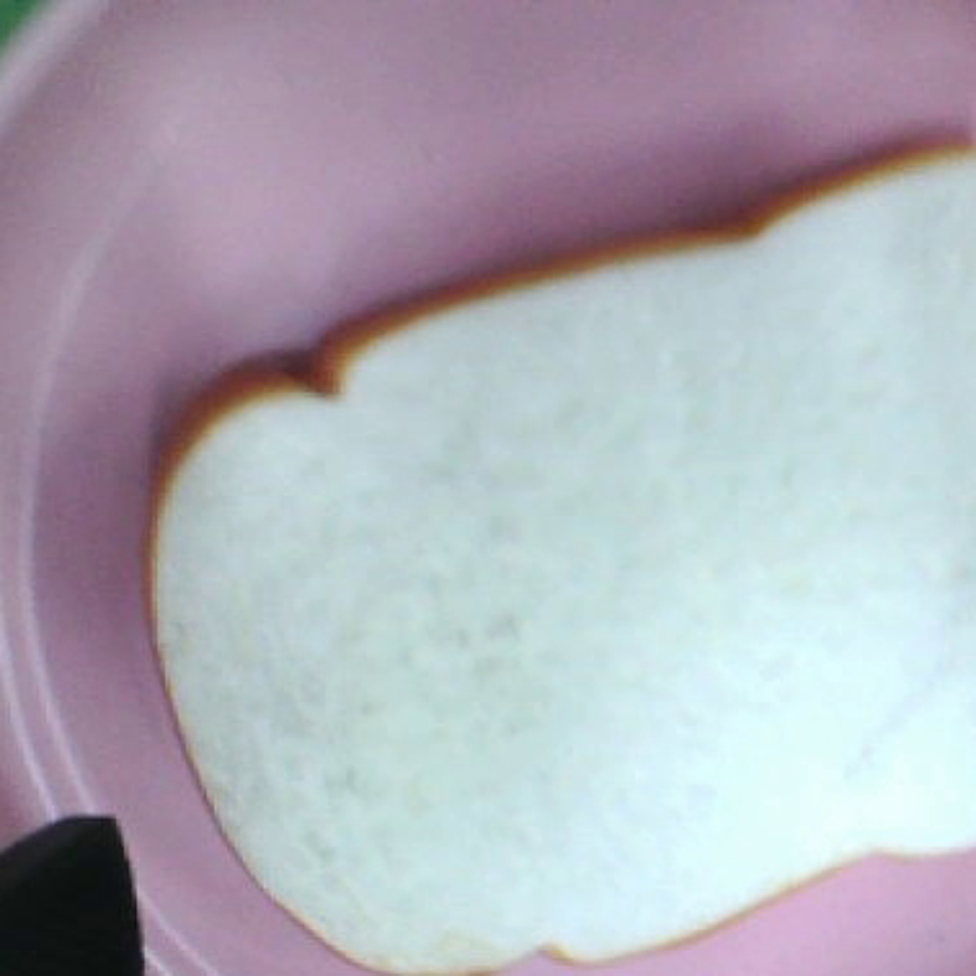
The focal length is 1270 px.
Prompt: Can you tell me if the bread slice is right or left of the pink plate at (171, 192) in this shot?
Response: right

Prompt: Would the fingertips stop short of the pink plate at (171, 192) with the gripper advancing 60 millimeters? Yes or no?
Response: yes

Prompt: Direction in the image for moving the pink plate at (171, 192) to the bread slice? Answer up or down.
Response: down

